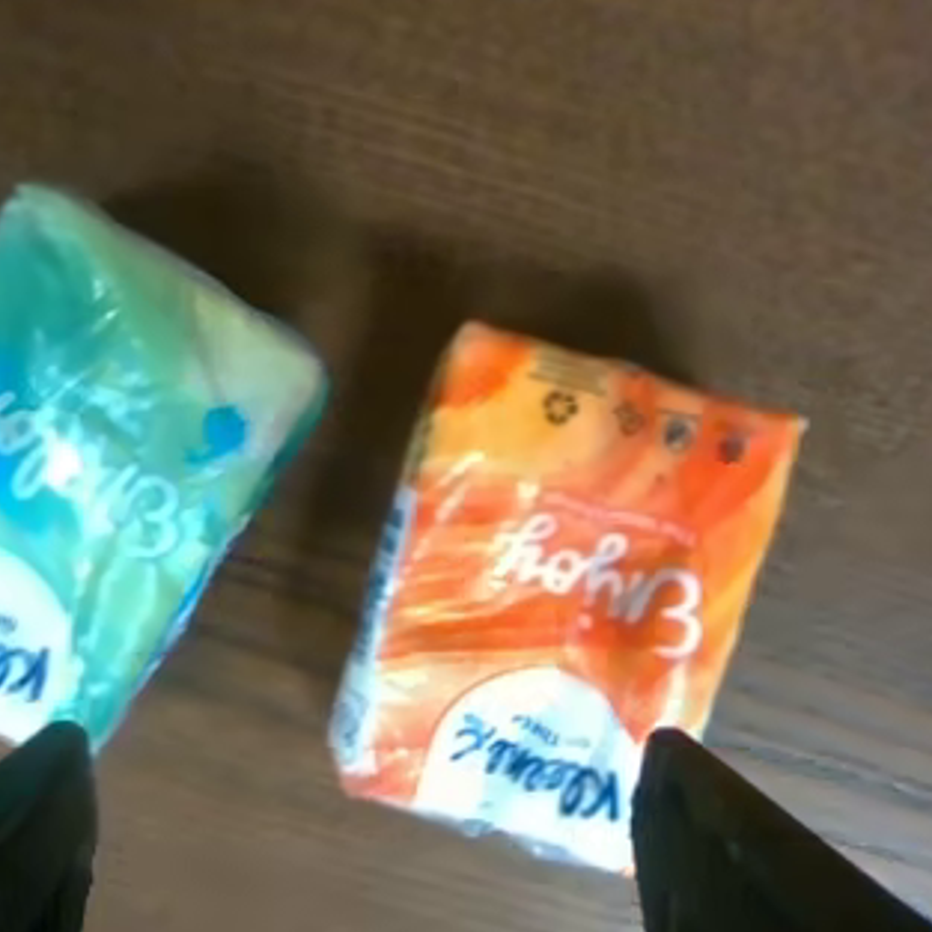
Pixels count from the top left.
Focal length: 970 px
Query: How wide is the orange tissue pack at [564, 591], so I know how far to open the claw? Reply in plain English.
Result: The real width of the orange tissue pack at [564, 591] is roughly 52 mm.
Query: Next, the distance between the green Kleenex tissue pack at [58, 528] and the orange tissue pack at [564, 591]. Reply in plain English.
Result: The Euclidean distance from the green Kleenex tissue pack at [58, 528] to the orange tissue pack at [564, 591] measures 75 mm.
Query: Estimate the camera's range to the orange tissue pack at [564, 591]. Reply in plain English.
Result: The range from the camera to the orange tissue pack at [564, 591] is 141 mm.
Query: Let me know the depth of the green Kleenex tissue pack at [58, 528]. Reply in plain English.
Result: The green Kleenex tissue pack at [58, 528] sits 142 mm from the camera.
